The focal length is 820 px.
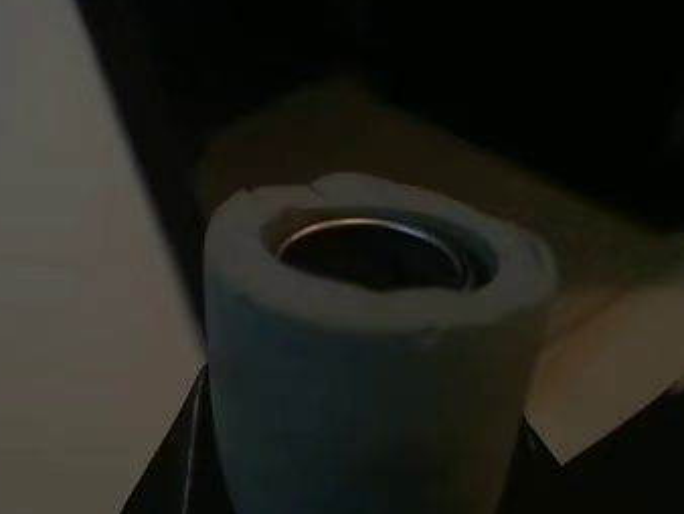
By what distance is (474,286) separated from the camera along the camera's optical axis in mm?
69

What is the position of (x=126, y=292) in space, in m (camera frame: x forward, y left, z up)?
(0.513, 0.138, -0.023)

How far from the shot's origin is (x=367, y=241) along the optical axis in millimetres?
76

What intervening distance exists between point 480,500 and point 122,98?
1.398ft

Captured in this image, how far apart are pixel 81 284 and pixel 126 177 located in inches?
2.89

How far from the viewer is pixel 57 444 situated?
21.01 inches

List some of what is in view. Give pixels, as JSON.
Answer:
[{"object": "grey handle", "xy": [375, 381]}]

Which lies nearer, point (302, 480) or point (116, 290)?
point (302, 480)

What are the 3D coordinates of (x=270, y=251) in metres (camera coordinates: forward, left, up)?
(0.069, 0.006, 0.000)

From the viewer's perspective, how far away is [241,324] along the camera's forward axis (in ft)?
0.205

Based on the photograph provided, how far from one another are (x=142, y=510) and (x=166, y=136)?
17.27 inches

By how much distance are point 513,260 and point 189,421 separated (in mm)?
32

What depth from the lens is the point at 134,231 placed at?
497 millimetres

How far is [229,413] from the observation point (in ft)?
0.217

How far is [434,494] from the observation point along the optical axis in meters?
0.063

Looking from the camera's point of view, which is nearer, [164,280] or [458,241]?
[458,241]

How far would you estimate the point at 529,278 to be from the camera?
69mm

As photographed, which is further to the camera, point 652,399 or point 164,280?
point 652,399
